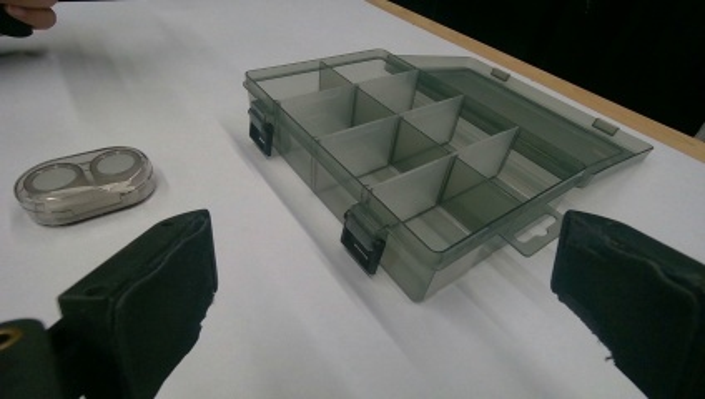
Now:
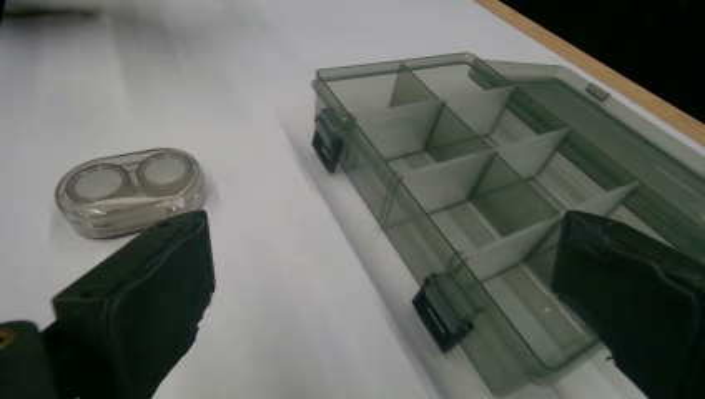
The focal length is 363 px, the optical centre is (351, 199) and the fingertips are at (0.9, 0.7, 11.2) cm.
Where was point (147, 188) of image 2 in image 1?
[100, 178]
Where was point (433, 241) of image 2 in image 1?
[350, 187]
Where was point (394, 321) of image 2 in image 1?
[328, 259]
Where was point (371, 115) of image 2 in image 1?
[295, 101]
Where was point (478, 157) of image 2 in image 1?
[385, 121]
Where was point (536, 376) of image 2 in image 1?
[435, 265]
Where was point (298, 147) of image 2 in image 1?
[238, 140]
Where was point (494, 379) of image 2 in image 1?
[411, 288]
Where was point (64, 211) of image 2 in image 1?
[22, 202]
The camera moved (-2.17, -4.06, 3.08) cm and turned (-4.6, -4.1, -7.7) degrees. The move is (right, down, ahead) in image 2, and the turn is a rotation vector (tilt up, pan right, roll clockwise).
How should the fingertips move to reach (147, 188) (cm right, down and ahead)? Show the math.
In image 1: (100, 178)
Lens distortion: small
With the camera's turn undone = (100, 178) rotated by (4.6, 4.1, 7.7) degrees = (141, 119)
Parallax in y = 119 − 188 = -69 px
Pixels from centre = 119 − 199 = -80 px
Depth = (focal length × move down − pixels from centre × move ahead) / parallax = (363 × (-4.06) − (-80) × 3.08) / (-69) = (-1473.78 − (-246.4)) / (-69) = -1227.38 / (-69) = 17.8 cm
Right of the camera = (x − centre x) × depth / focal length = (147 − 351) × 17.8 / 363 = -10.0 cm
Down from the camera = (y − centre y) × depth / focal length = (188 − 199) × 17.8 / 363 = -0.5 cm
Offset = (right, down, depth) − fingertips = (-10.0, -0.5, 17.8) − (0.9, 0.7, 11.2) = (-10.9, -1.2, 6.6) cm
Between the fingers? no
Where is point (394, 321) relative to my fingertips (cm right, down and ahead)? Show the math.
In image 1: (328, 259)
Lens distortion: small
With the camera's turn undone = (328, 259) rotated by (4.6, 4.1, 7.7) degrees = (348, 228)
Parallax in y = 228 − 321 = -93 px
Pixels from centre = 228 − 199 = 29 px
Depth = (focal length × move down − pixels from centre × move ahead) / parallax = (363 × (-4.06) − 29 × 3.08) / (-93) = (-1473.78 − 89.32) / (-93) = -1563.1 / (-93) = 16.8 cm
Right of the camera = (x − centre x) × depth / focal length = (394 − 351) × 16.8 / 363 = 2.0 cm
Down from the camera = (y − centre y) × depth / focal length = (321 − 199) × 16.8 / 363 = 5.6 cm
Offset = (right, down, depth) − fingertips = (2.0, 5.6, 16.8) − (0.9, 0.7, 11.2) = (1.1, 4.9, 5.6) cm
Between the fingers? no
